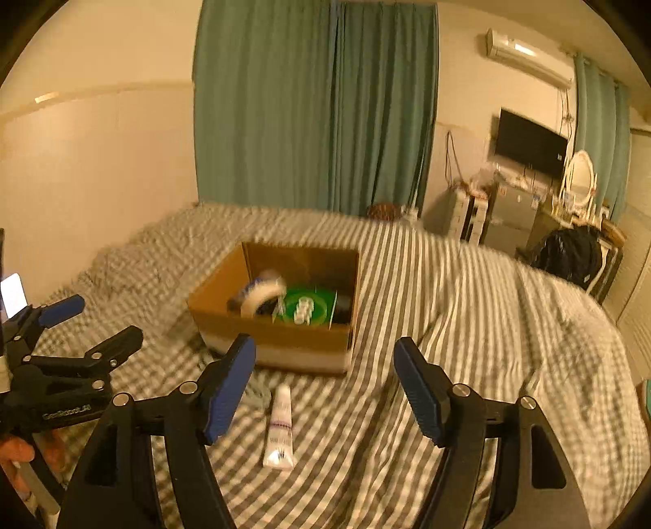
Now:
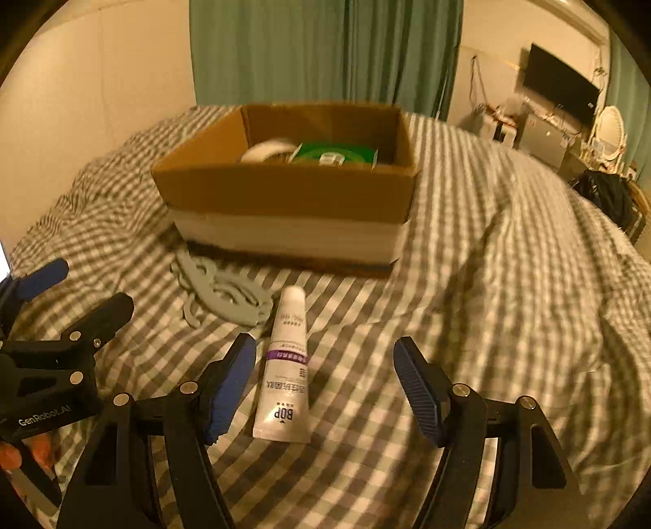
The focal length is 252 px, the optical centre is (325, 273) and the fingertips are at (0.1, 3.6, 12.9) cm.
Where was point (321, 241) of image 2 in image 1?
[299, 359]
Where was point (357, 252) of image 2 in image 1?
[322, 364]
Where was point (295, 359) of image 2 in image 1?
[285, 427]
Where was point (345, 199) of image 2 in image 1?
[312, 342]
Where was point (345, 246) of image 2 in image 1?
[314, 362]
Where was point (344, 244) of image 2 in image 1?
[314, 361]
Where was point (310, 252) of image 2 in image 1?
[293, 364]
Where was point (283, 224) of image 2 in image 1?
[276, 350]
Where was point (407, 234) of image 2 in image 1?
[360, 346]
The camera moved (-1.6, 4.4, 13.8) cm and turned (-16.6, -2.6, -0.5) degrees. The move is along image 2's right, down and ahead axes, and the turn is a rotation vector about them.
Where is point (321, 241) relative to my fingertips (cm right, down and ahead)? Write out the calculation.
Match in image 1: (299, 359)
Lens distortion: too large to triangulate
Estimated depth ≈ 19.7 cm
Right of the camera = (x - centre x) × depth / focal length = (321 - 325) × 19.7 / 252 = -0.3 cm
Down from the camera = (y - centre y) × depth / focal length = (241 - 273) × 19.7 / 252 = -2.5 cm
Offset = (right, down, depth) - fingertips = (-0.3, -2.5, 19.7) - (0.1, 3.6, 12.9) = (-0.4, -6.1, 6.8) cm
If I closed now, would that point be between the fingertips? no
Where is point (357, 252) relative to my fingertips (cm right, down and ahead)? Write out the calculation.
Match in image 1: (322, 364)
Lens distortion: too large to triangulate
Estimated depth ≈ 20.1 cm
Right of the camera = (x - centre x) × depth / focal length = (357 - 325) × 20.1 / 252 = 2.6 cm
Down from the camera = (y - centre y) × depth / focal length = (252 - 273) × 20.1 / 252 = -1.7 cm
Offset = (right, down, depth) - fingertips = (2.6, -1.7, 20.1) - (0.1, 3.6, 12.9) = (2.5, -5.3, 7.2) cm
If I closed now, would that point be between the fingertips? no
